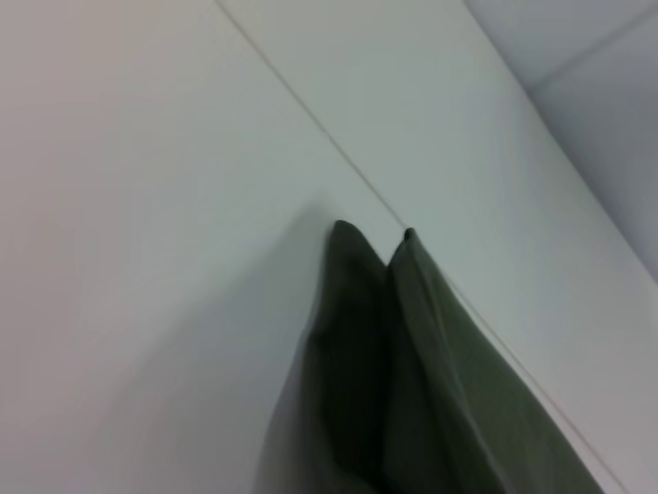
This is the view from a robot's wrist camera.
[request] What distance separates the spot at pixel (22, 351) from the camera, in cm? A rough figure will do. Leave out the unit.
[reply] 16
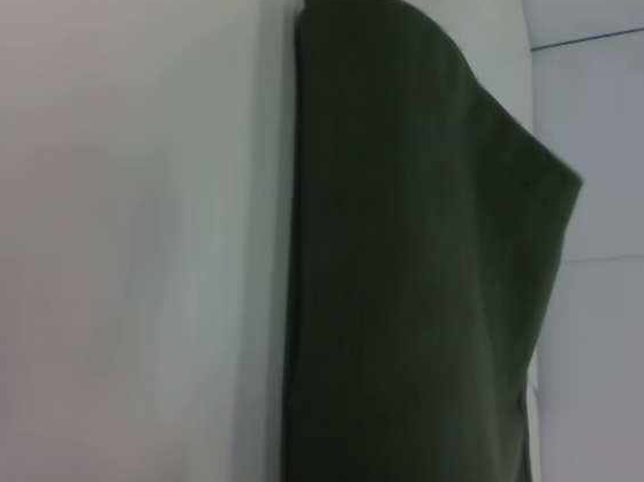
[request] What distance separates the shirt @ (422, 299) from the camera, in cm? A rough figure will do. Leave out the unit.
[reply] 22
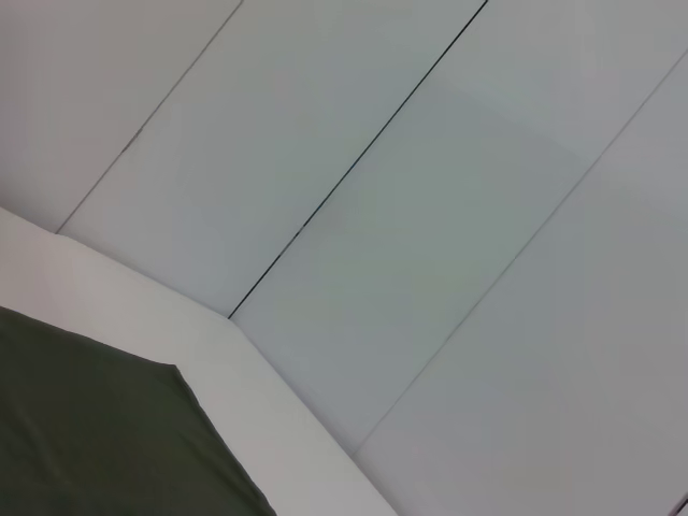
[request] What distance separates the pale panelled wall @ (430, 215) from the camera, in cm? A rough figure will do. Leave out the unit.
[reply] 112
